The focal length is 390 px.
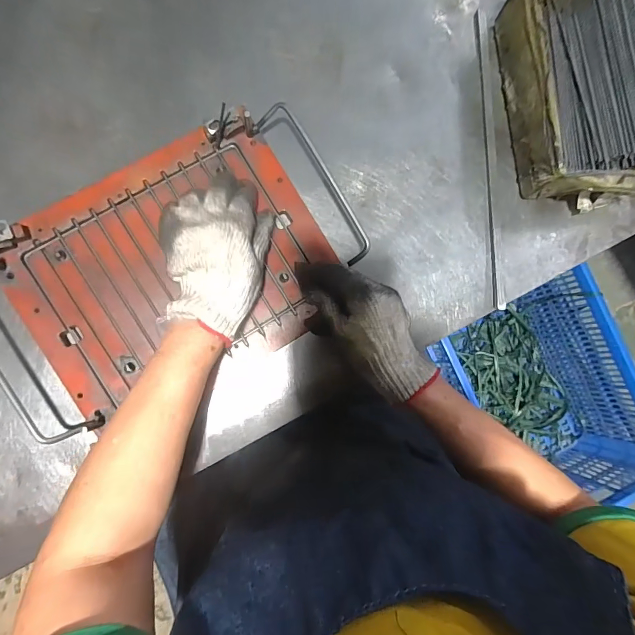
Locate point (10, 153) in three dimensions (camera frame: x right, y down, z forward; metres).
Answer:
(-0.327, -0.174, 0.428)

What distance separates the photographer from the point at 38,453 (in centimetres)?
39.2

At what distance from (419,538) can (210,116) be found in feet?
1.49

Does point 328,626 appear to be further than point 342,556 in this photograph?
No

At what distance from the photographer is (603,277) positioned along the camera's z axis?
4.114 ft

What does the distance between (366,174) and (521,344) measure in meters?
0.93

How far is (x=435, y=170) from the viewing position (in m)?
0.46

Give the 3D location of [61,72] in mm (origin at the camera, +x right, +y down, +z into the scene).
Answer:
(-280, -268, 443)

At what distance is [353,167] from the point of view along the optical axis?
453 millimetres

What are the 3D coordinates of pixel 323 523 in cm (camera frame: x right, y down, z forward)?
(0.5, 14.9, 27.4)

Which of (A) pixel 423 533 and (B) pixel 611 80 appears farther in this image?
(B) pixel 611 80

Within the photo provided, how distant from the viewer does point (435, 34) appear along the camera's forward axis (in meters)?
0.48

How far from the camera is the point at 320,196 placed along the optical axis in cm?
44.3

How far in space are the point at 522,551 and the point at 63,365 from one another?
16.65 inches

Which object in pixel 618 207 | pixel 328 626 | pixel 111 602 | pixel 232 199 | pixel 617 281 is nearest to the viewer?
pixel 328 626

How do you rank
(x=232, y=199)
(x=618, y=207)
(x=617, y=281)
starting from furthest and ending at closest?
(x=617, y=281), (x=618, y=207), (x=232, y=199)

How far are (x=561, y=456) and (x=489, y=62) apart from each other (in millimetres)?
1081

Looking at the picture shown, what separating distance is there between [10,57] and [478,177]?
1.780 ft

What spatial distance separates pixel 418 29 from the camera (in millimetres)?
481

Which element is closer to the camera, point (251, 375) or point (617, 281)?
point (251, 375)

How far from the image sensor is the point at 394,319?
337 mm

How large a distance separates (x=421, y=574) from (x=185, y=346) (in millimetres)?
239

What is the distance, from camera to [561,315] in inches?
40.95
